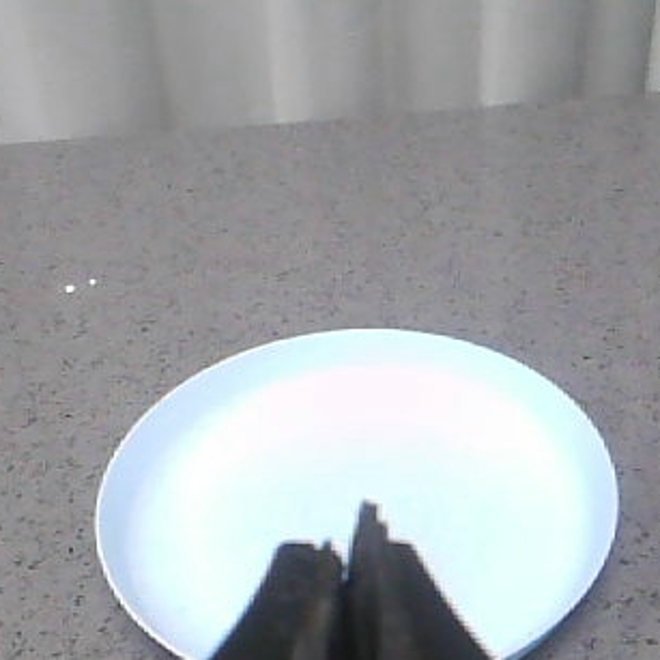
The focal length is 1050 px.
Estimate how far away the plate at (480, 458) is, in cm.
37.6
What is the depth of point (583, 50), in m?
0.687
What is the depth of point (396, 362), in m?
0.454
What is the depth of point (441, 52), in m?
0.674
